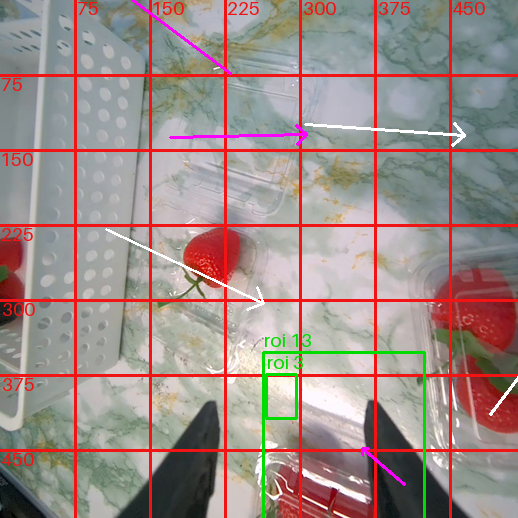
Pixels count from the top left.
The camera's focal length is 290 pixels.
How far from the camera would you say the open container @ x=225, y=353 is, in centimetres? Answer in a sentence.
The open container @ x=225, y=353 sits 24.2 centimetres from the camera.
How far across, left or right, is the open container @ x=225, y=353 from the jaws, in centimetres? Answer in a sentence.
The lateral shift required before the jaws line up with the open container @ x=225, y=353 is 5.0 centimetres to the left.
